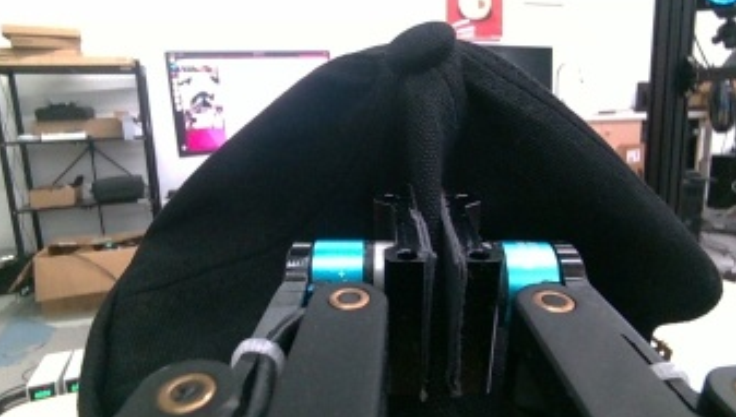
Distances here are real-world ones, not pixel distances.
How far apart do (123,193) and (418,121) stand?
9.975ft

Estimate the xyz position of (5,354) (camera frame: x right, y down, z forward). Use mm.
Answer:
(-1478, 597, 1959)

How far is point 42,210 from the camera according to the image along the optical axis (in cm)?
266.1

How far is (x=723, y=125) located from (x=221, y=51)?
11.893 feet

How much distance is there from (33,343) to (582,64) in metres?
3.884

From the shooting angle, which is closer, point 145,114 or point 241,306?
point 241,306

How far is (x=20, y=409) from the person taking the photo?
1.639 feet

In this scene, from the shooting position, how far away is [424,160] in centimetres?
9.9

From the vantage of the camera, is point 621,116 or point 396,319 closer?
point 396,319

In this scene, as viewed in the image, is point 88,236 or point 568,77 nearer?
point 88,236

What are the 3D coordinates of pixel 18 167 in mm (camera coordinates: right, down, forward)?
(-2008, -240, 2748)

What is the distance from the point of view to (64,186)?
8.973 ft

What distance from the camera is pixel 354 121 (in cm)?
11.0

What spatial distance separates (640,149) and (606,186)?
10.809 feet

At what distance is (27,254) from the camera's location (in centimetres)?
271.3

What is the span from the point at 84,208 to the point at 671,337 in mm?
3132

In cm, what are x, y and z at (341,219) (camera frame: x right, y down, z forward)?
(-0.6, 0.3, 12.0)

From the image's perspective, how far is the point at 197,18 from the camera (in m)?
2.838

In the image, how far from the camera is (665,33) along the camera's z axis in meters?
1.341

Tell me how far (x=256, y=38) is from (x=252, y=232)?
3095 millimetres

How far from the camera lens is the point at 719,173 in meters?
3.510

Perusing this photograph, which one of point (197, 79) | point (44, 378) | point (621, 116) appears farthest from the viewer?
point (621, 116)

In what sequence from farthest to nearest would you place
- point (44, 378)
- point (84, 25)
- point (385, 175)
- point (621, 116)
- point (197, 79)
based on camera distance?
point (621, 116)
point (84, 25)
point (197, 79)
point (44, 378)
point (385, 175)
